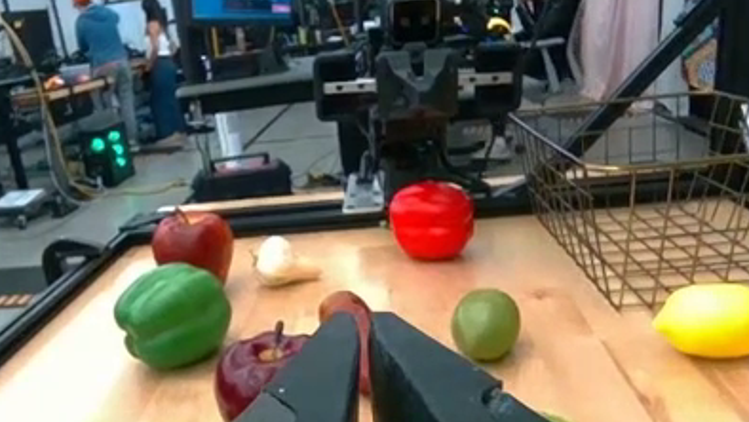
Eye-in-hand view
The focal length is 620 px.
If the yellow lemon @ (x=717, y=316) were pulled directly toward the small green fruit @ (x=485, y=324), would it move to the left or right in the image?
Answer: left
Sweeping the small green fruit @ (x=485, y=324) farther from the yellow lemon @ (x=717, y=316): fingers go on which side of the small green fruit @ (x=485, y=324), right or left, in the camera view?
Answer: right
